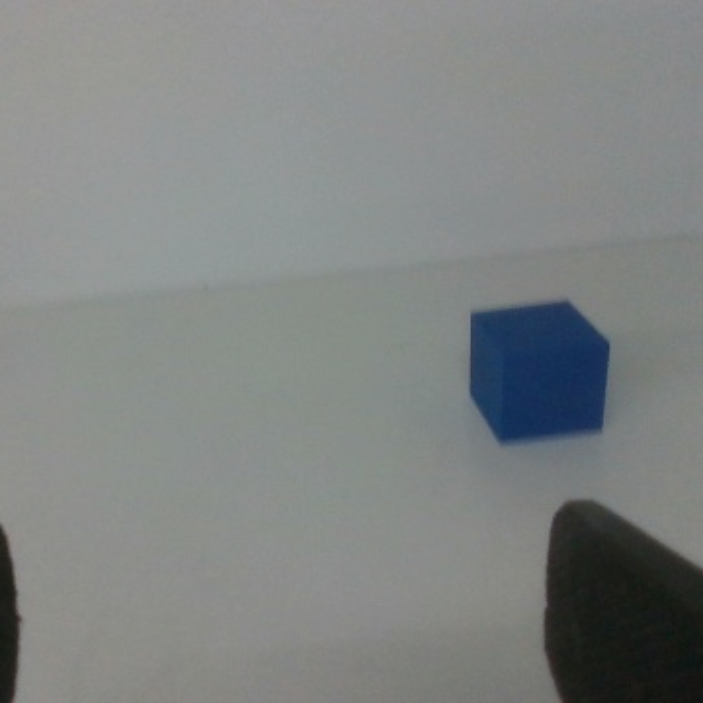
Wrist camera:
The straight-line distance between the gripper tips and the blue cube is 13.0in.
